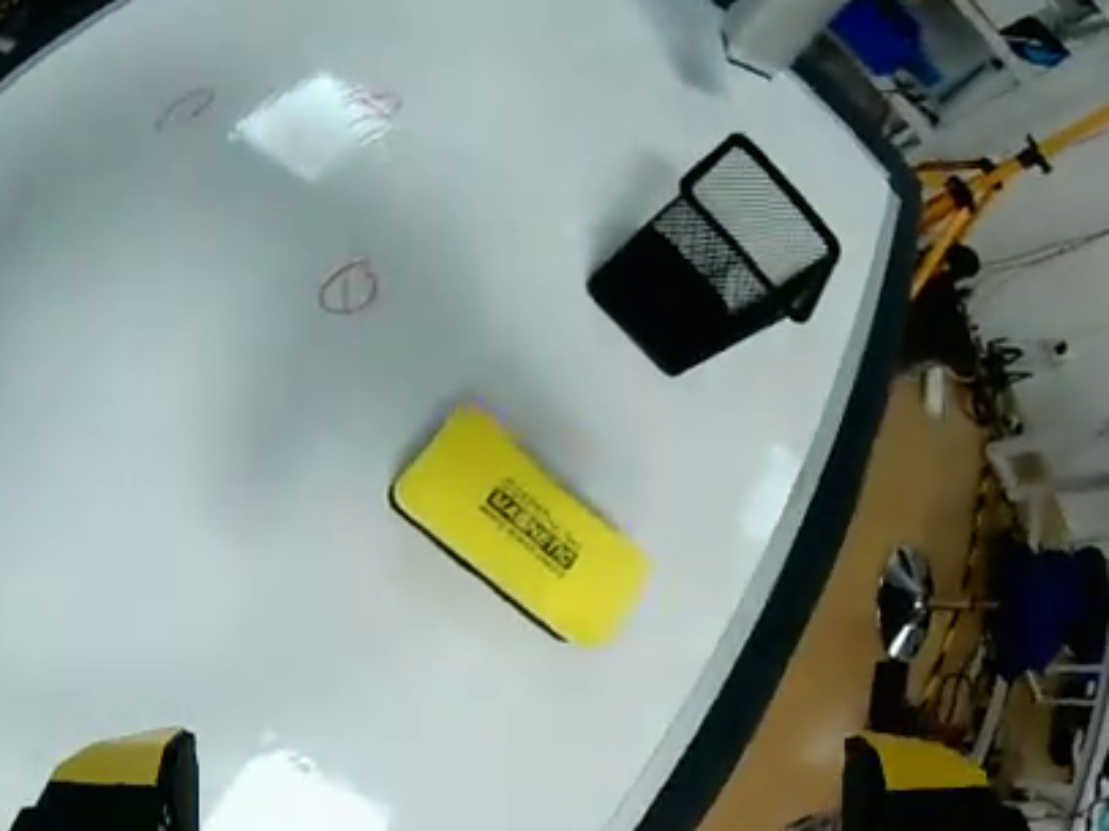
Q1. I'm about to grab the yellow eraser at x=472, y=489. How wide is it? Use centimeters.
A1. About 4.9 cm

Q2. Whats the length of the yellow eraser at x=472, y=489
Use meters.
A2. About 0.111 m

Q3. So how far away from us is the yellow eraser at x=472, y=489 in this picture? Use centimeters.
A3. About 22.7 cm

